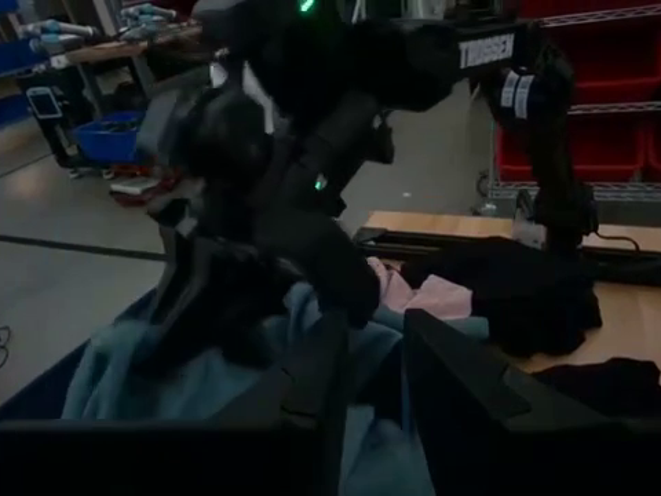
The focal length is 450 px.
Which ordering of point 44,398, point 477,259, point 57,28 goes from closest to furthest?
point 44,398
point 477,259
point 57,28

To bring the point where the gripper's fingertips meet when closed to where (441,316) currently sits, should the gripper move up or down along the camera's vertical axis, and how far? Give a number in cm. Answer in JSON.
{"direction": "down", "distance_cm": 7.5}

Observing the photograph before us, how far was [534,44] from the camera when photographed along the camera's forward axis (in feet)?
1.404

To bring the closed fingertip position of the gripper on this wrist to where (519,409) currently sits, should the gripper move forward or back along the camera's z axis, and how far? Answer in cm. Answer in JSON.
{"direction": "back", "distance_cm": 5.0}

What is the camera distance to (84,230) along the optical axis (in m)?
3.098

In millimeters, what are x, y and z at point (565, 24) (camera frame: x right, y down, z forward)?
(924, -881, 1732)

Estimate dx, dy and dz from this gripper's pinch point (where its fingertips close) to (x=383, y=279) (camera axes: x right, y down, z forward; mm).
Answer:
(69, 28, 574)

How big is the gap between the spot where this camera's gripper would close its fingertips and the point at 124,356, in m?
0.160

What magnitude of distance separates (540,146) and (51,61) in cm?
420.0

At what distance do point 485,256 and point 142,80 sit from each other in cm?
364.8

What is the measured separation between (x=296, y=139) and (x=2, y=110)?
20.600ft

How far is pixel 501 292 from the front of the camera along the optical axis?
2.070ft

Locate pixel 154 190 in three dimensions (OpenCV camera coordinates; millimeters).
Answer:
(-1306, -424, 3330)

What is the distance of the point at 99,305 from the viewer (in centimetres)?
227.4

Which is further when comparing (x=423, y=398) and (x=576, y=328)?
(x=576, y=328)

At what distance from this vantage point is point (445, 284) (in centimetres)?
67.2

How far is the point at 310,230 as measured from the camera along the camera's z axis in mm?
177

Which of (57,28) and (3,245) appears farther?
(57,28)

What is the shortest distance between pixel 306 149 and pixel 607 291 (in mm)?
650

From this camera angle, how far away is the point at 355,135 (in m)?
0.256

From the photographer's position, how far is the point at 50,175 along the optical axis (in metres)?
4.304

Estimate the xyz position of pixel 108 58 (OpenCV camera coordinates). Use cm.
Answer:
(-172.2, -146.5, 346.0)

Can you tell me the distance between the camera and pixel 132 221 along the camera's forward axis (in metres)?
3.114

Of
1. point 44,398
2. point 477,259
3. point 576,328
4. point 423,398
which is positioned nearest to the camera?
point 423,398

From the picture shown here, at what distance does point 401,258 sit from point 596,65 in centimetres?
160.8

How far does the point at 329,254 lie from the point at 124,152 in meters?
3.408

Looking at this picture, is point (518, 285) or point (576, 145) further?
point (576, 145)
